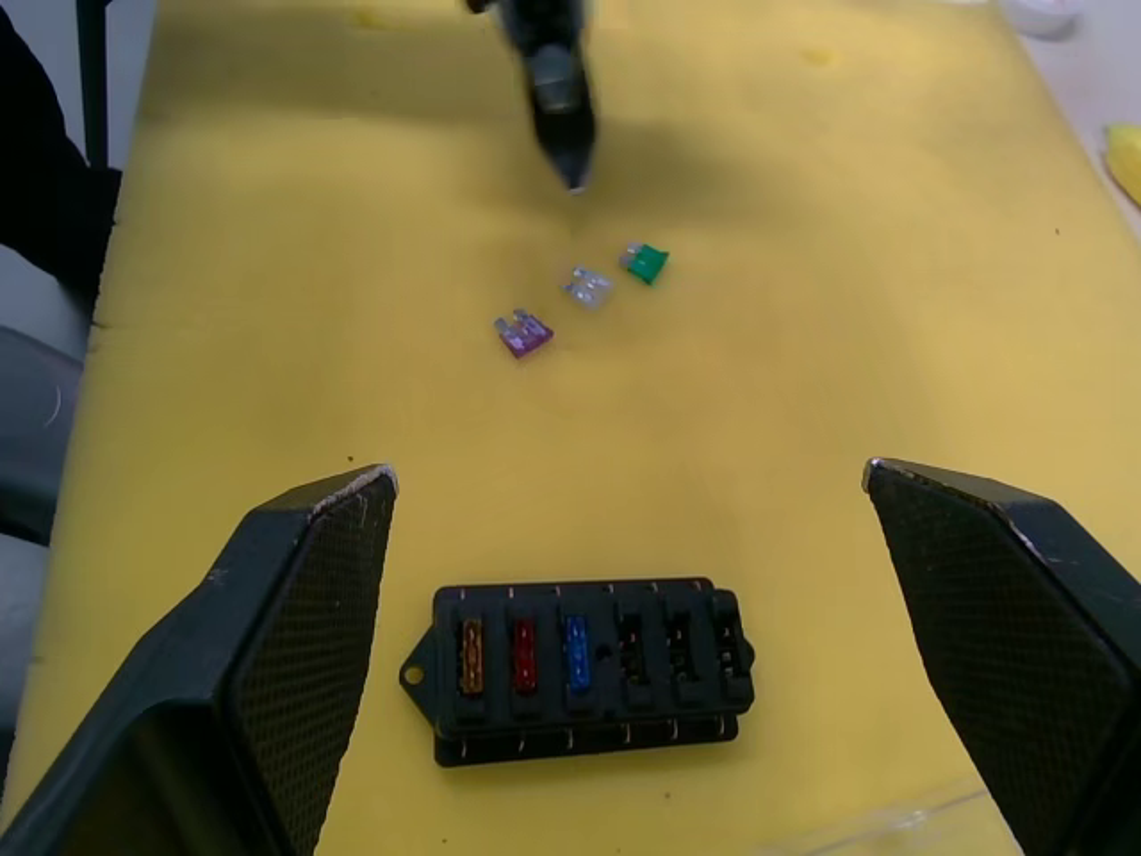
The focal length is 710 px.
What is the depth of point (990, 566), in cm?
7.5
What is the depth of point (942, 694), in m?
0.087
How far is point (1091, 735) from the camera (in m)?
0.061
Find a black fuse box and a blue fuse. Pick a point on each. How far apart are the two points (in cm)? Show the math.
Black fuse box: pixel (532, 669), depth ≈ 19.4 cm
Blue fuse: pixel (576, 646), depth ≈ 20.0 cm
Difference across the image ≈ 1.3 cm
Depth difference = 20.0 − 19.4 = 0.6 cm
Distance = √(difference across the image² + depth difference²) = √(1.3² + 0.6²) = 1.4 cm
